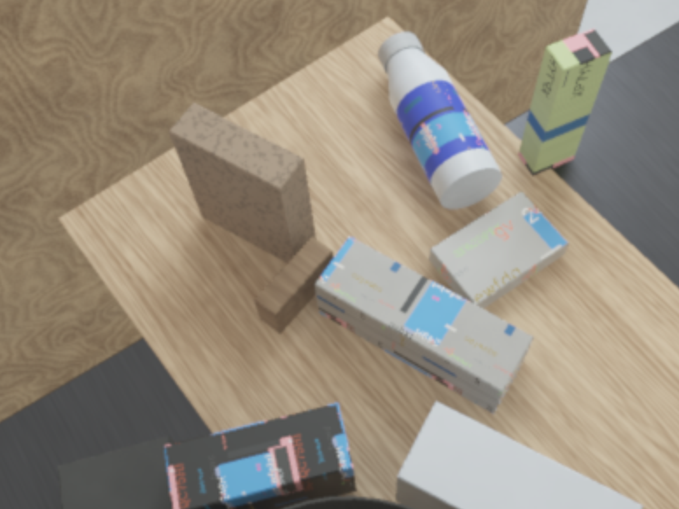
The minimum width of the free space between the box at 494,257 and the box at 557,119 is 2.3 centimetres.
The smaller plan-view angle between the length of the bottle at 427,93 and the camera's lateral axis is 70°.
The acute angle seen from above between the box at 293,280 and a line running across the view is 51°.
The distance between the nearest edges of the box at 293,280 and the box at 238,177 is 0.5 centimetres.
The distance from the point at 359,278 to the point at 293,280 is 4.1 centimetres.
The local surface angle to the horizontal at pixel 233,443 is 0°.
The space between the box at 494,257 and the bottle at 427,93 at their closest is 1.2 centimetres.
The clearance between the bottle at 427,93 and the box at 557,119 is 2.6 centimetres.
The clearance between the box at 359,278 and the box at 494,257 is 1.1 centimetres.
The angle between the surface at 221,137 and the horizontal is 0°.
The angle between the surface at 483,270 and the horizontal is 0°.
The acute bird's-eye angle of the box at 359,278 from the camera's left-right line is 33°.
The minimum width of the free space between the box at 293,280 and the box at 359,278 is 0.7 centimetres.
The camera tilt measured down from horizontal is 63°.
